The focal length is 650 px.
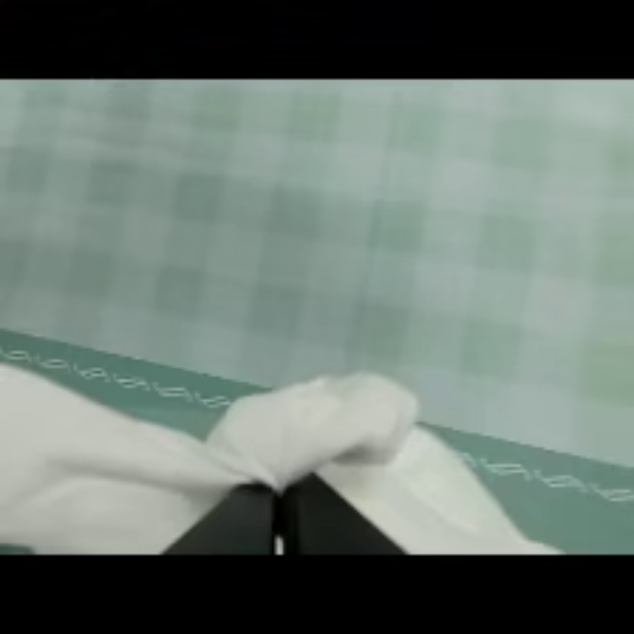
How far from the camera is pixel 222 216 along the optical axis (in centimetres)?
51.5

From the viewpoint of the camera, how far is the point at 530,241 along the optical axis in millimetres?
461

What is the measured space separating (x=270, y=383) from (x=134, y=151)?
0.745ft

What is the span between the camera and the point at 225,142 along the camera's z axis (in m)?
0.52

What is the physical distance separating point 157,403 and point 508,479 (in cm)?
26.3

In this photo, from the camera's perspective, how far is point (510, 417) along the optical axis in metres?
0.45

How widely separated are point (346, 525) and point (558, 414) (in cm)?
34.4

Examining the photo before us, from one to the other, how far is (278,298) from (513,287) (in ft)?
0.56

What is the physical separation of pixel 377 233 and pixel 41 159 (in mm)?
297

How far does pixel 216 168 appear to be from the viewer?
20.54 inches

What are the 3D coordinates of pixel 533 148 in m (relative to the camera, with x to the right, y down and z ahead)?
(0.186, -0.147, 0.469)

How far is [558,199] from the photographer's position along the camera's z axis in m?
0.46

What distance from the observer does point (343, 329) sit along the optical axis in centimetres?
48.3

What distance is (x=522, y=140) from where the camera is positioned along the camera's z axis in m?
0.47

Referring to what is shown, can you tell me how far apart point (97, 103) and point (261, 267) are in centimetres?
20.8

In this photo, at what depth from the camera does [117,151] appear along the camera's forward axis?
21.35 inches

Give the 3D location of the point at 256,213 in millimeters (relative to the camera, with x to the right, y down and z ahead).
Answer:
(-15, -109, 510)

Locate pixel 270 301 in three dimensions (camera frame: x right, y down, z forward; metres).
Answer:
(-0.004, -0.039, 0.498)
